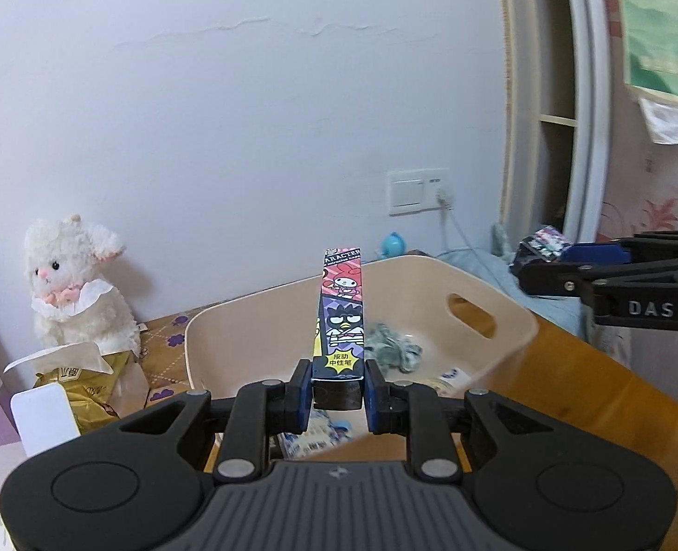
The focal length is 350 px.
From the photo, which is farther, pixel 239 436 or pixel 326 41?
pixel 326 41

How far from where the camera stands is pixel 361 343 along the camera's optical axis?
14.9 centimetres

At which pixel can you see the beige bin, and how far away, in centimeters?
(514, 320), 31.7 centimeters

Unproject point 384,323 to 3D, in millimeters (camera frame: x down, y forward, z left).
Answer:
(61, 442, -59)

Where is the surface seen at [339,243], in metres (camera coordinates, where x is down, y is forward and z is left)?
(-0.062, 0.661, 0.000)

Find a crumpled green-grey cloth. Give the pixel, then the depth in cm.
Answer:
(391,347), 38.5 cm

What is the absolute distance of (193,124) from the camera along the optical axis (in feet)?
1.494

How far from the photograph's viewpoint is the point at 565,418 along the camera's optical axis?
0.307m

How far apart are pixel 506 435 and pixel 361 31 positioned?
0.653 m

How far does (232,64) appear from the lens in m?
0.444

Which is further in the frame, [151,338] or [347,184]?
[347,184]

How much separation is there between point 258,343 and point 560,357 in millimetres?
394

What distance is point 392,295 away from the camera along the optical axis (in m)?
0.433

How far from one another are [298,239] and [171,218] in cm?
22.6

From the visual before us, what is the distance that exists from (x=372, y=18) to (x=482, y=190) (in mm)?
499

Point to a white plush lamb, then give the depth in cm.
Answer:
(75, 292), 34.8 cm

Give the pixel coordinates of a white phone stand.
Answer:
(43, 418)

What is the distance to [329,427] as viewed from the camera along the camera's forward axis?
28.5 centimetres

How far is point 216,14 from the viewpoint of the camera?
39.4 cm

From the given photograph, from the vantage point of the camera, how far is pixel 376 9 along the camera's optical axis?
50.4 cm

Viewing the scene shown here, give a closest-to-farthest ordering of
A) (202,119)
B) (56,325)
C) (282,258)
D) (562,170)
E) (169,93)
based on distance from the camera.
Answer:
(56,325) < (169,93) < (202,119) < (282,258) < (562,170)

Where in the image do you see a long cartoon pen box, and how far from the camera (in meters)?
(341, 311), 0.165 meters

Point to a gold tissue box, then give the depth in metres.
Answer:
(82, 380), 0.285 metres
